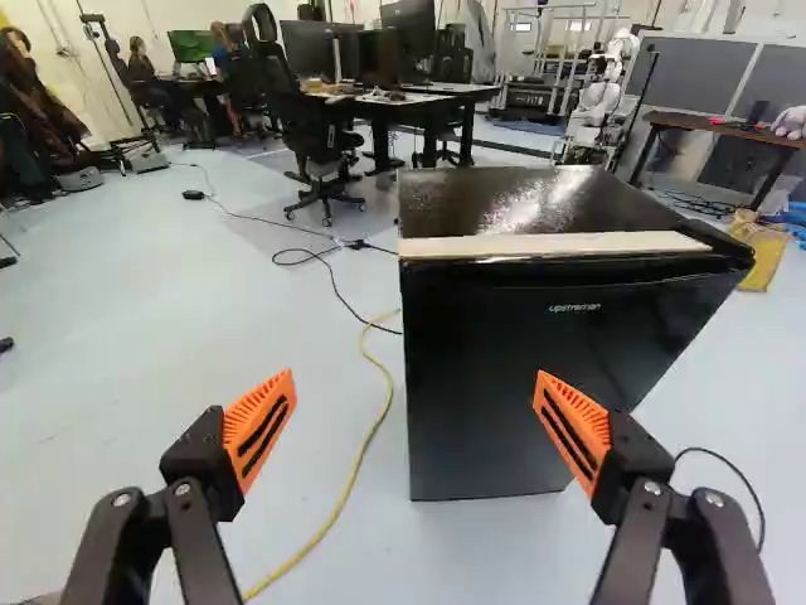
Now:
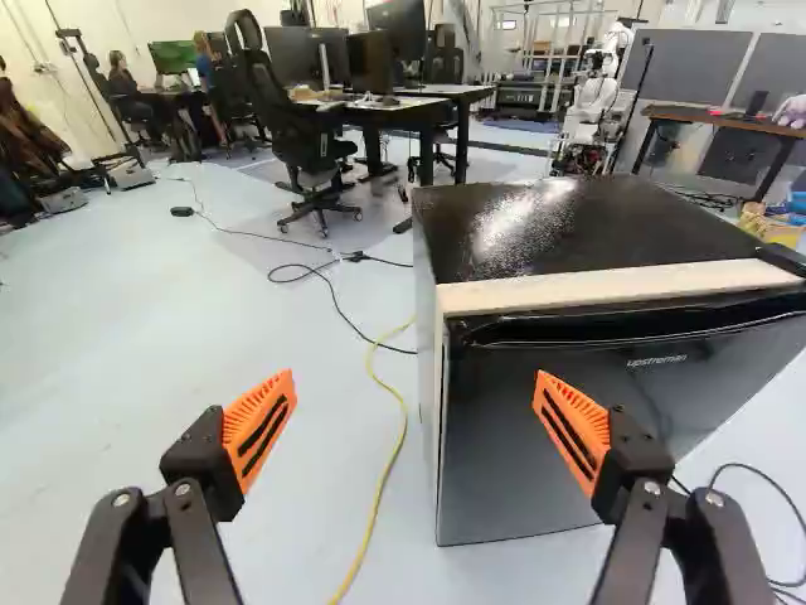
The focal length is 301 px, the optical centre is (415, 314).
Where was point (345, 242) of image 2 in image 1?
[348, 231]
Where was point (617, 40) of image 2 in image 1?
[622, 46]
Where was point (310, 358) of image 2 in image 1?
[307, 334]
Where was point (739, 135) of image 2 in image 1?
[738, 144]
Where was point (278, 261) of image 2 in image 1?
[283, 245]
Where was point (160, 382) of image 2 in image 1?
[166, 348]
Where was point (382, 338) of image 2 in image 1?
[375, 319]
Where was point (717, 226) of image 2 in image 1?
[649, 205]
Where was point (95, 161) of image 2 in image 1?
[112, 144]
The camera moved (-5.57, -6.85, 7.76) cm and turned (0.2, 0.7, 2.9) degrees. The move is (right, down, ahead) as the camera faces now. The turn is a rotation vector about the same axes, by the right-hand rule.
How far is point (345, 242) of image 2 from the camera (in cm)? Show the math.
Match in image 1: (348, 231)
Lens distortion: small
Without the rotation = (348, 231) rotated by (-0.2, -0.7, -2.9) degrees = (340, 235)
Shift in y = 235 − 242 = -7 px, too small to triangulate
Depth by eye ≈ 209.6 cm
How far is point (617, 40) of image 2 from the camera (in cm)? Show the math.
Match in image 1: (622, 46)
Lens distortion: small
Without the rotation = (622, 46) rotated by (-0.2, -0.7, -2.9) degrees = (602, 40)
Shift in x = 602 − 617 = -15 px
Pixels from centre = 602 − 415 = 187 px
Depth = (focal length × move right − pixels from centre × move ahead) ÷ shift = (301 × (-5.57) − 187 × 7.76) ÷ (-15) = (-1676.57 − 1451.12) ÷ (-15) = -3127.69 ÷ (-15) = 208.5 cm
